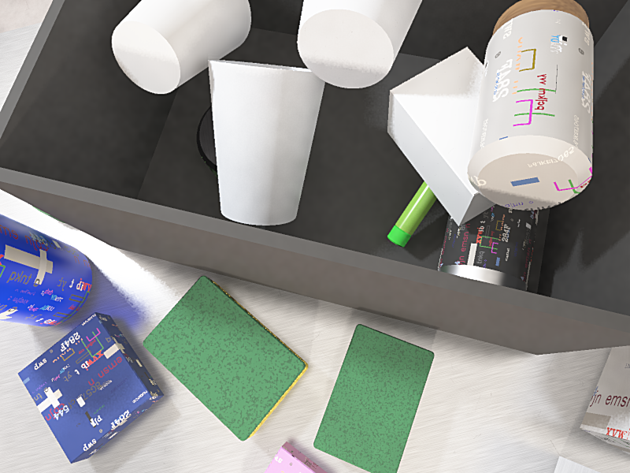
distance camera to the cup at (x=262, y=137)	13 inches.
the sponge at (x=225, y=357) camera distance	15 inches.
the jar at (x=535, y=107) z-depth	10 inches.
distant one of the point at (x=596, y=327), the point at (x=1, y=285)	The point at (x=1, y=285).
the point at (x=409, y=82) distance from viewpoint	13 inches.
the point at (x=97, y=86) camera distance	14 inches.
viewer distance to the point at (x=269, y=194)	14 inches.
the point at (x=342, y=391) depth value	14 inches.
